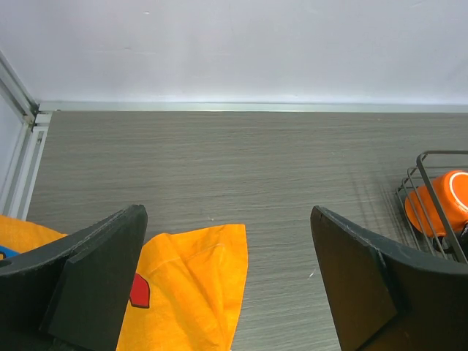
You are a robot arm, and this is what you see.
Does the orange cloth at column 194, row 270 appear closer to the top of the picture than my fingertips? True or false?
False.
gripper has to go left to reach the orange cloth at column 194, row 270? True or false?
True.
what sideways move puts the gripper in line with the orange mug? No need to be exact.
Right 0.32 m.
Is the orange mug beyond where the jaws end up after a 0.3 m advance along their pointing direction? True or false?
False.
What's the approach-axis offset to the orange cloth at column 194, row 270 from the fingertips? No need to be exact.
0.07 m.
